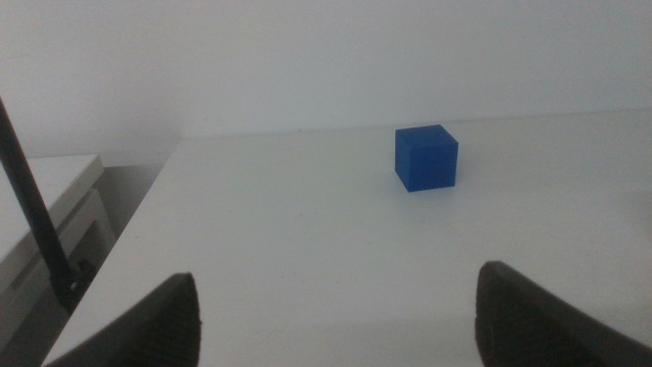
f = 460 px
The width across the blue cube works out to 6.3 cm.
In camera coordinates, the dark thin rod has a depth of 42.1 cm.
